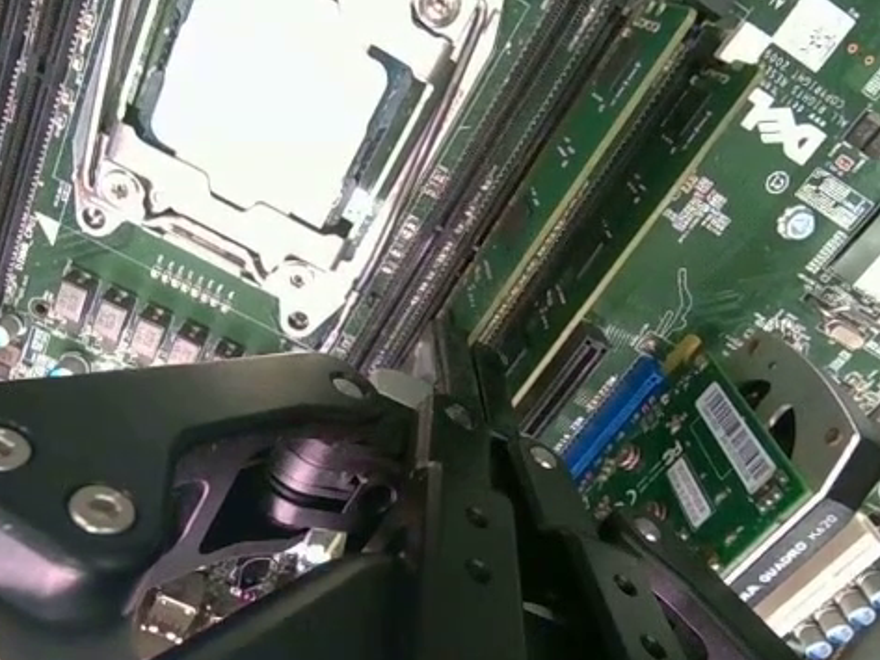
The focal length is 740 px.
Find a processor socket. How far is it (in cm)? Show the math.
Location: (278, 131)
Edge pixels: (146, 19), (428, 165)
Apparent size = sqrt((428 - 146)**2 + (165 - 19)**2) = 318 px
Physical size ~ 6.7 cm
Distance from the camera = focal length * physical size / apparent size = 740 * 6.7 / 318 = 15.6 cm
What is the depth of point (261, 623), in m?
0.074
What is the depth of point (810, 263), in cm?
17.9
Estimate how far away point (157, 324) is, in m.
0.190
